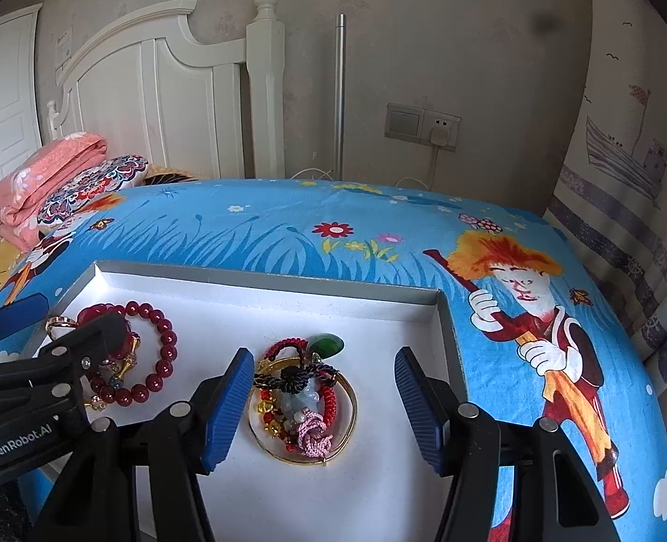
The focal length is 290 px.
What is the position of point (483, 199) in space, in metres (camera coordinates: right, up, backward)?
(0.384, 0.187, -0.651)

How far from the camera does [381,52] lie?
0.521 m

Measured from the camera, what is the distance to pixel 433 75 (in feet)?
1.706

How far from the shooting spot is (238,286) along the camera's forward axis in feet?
0.633

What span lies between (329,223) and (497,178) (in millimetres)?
543

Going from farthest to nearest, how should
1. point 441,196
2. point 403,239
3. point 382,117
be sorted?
1. point 382,117
2. point 441,196
3. point 403,239

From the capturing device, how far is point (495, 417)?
14.0 cm

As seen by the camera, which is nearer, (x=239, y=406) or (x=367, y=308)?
(x=239, y=406)

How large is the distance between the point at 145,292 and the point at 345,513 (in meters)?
0.213

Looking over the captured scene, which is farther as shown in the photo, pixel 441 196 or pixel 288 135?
pixel 288 135

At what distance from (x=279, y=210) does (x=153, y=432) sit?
0.979ft

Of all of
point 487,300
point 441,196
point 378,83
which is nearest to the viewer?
point 487,300

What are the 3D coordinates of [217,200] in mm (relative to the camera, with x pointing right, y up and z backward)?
(-152, 94, -351)

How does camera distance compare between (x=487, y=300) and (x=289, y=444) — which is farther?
(x=487, y=300)

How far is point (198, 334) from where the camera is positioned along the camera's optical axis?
17.6 cm

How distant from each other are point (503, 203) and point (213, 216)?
67.3cm

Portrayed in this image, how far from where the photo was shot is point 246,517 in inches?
3.69

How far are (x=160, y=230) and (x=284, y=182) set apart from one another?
0.183 metres

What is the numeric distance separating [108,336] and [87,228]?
33.2 centimetres

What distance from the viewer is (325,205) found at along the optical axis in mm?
345

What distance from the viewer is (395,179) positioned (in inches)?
27.54

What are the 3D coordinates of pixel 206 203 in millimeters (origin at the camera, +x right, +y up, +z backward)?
(-166, 90, -345)

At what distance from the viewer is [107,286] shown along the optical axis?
200 millimetres
